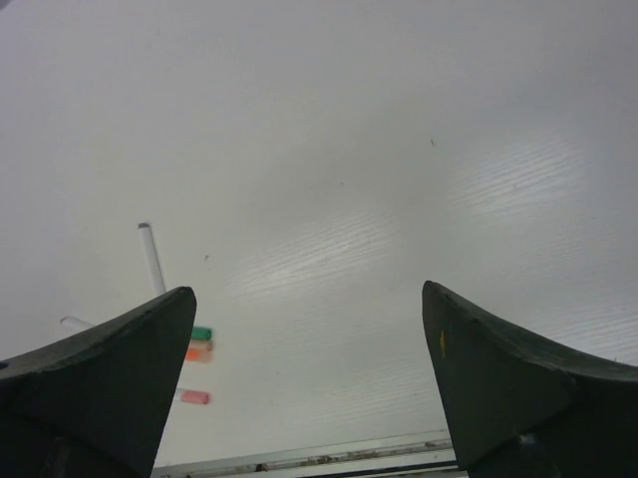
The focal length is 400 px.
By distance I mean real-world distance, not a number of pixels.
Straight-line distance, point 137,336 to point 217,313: 13.2 inches.
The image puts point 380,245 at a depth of 14.3 inches.
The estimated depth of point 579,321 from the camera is 11.9 inches.
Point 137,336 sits 4.1 inches from the camera.
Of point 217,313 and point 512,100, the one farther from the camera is point 217,313.
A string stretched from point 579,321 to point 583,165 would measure 4.8 inches.
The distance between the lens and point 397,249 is 14.1 inches.
